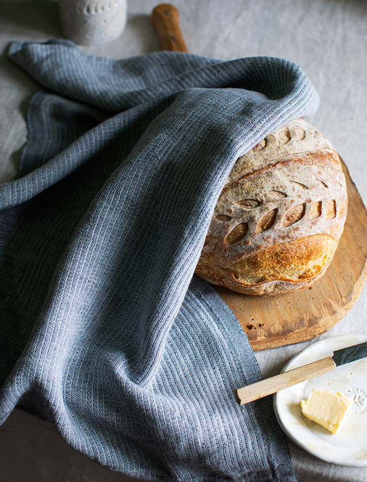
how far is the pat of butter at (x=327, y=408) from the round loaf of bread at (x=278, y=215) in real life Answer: roughly 0.216m
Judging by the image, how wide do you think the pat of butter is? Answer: roughly 0.039m
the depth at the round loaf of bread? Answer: roughly 0.667m
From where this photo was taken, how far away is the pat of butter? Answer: roughly 0.647m
